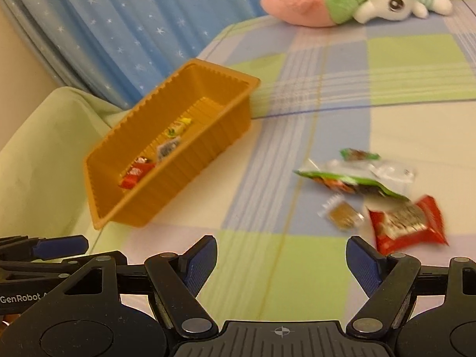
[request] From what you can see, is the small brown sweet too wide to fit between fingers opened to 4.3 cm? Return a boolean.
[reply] false
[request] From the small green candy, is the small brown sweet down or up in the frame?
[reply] down
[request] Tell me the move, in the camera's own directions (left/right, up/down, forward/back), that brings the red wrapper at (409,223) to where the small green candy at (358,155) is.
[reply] 2.0 cm left, 5.6 cm up, 8.0 cm forward
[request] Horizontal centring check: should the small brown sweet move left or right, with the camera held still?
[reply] left
